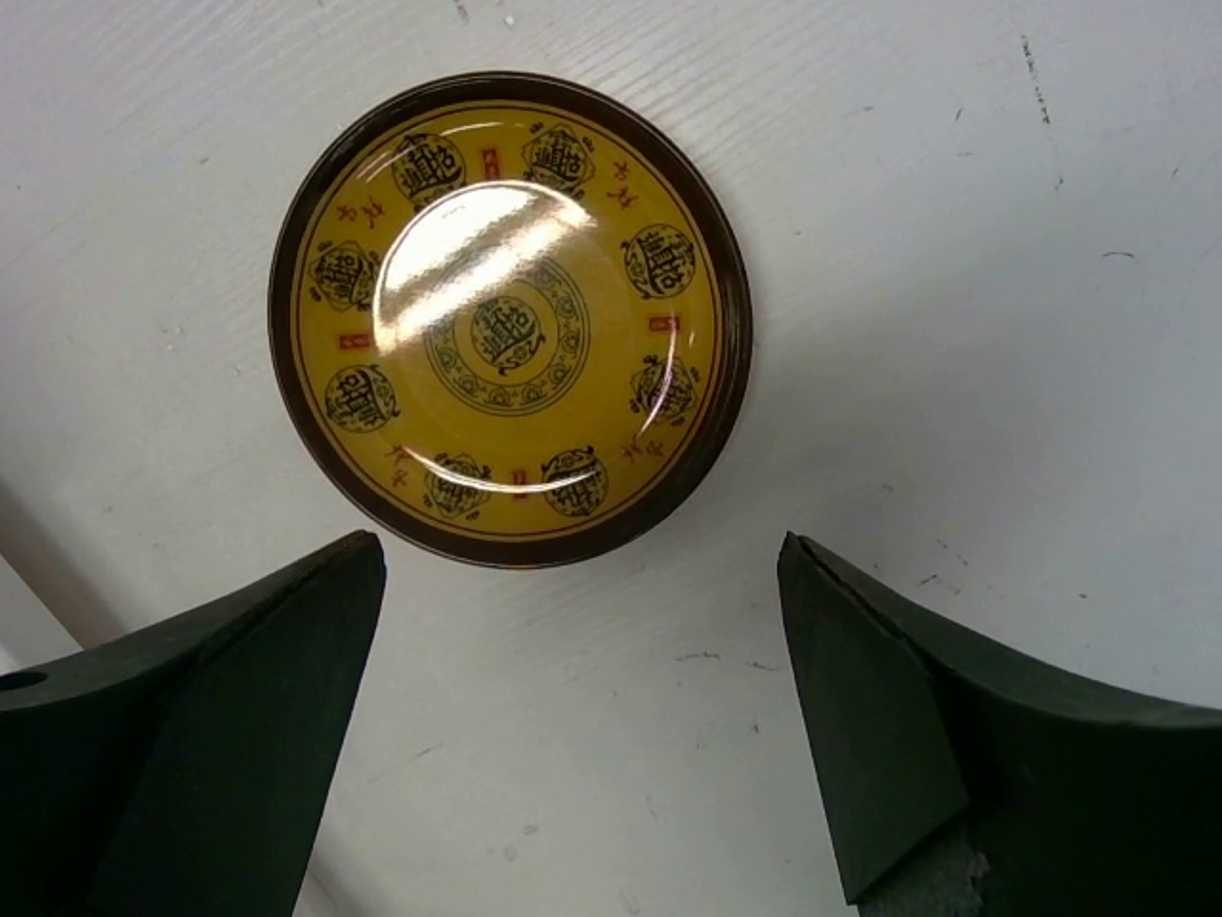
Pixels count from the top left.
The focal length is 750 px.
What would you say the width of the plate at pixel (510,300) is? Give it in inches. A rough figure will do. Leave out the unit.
6

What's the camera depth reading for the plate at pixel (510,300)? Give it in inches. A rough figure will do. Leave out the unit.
9

